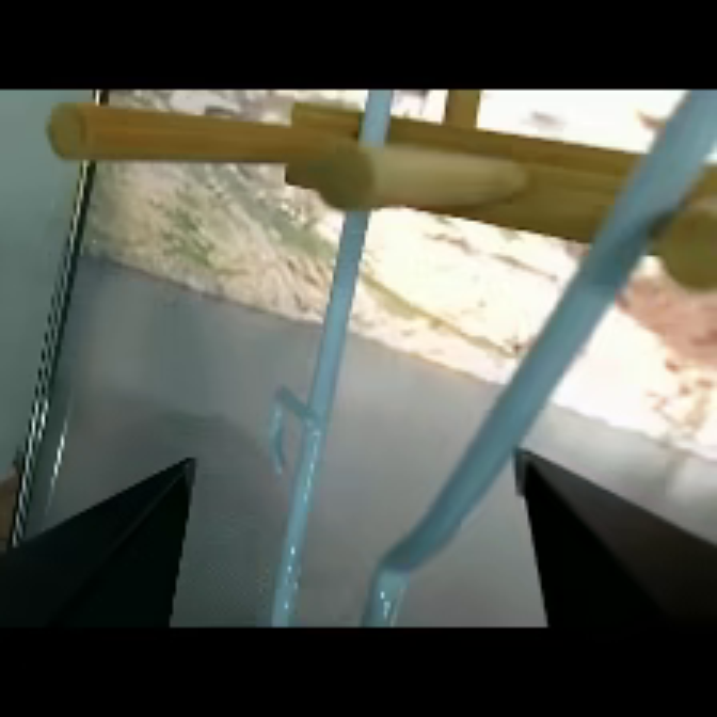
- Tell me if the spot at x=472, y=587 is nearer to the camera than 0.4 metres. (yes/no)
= Yes.
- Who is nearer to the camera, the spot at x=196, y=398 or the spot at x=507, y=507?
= spot at x=507, y=507
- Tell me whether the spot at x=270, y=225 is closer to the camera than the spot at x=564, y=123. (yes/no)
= No.
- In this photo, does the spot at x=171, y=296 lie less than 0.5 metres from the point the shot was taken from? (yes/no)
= Yes.
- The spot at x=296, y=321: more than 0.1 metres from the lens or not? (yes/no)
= Yes.
